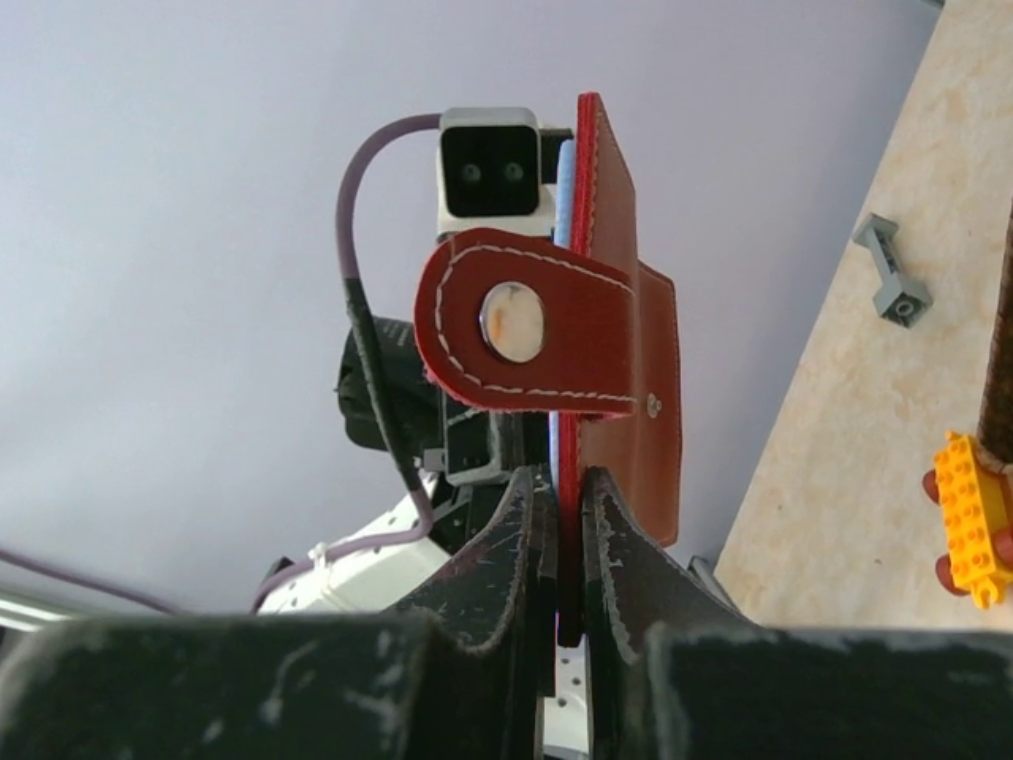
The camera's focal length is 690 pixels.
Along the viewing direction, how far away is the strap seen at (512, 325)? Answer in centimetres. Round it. Roughly 11 cm.
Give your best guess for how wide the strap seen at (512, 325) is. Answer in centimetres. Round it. Roughly 3 cm.
